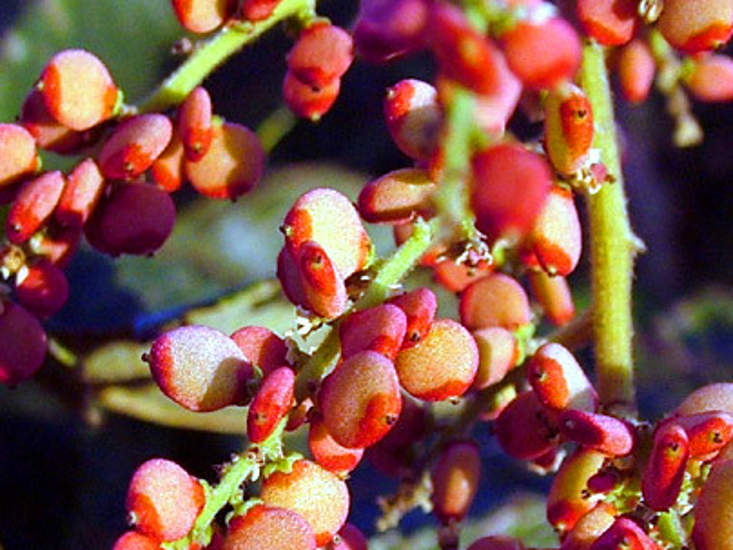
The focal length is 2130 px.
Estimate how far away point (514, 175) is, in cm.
7.9
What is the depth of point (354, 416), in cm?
10.2
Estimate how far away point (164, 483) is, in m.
0.10
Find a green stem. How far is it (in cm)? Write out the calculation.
Location: (610, 245)
Edges: (596, 42), (617, 402)
Size in pixels = √((617 − 596)² + (402 − 42)²) = 361 px
Physical size ≈ 2.0 cm
Distance from the camera = focal length × physical size ÷ size in pixels = 2130 × 2.0 ÷ 361 = 11.8 cm
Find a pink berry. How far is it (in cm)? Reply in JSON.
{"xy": [200, 369], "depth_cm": 10.4}
